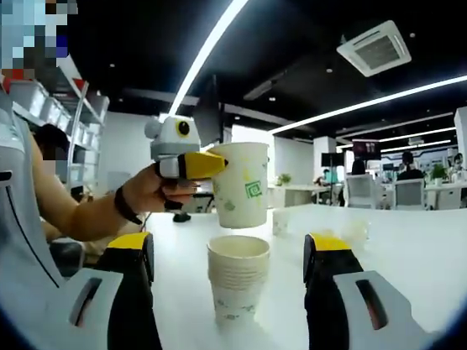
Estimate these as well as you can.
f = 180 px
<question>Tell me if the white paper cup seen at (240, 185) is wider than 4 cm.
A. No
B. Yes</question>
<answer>B</answer>
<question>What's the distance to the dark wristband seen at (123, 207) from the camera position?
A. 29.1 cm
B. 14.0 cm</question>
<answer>A</answer>
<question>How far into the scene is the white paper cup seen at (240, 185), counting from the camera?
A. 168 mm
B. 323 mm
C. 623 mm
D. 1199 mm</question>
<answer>A</answer>
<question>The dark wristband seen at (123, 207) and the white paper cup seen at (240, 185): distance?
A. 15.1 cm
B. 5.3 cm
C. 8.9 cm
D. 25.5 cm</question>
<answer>D</answer>
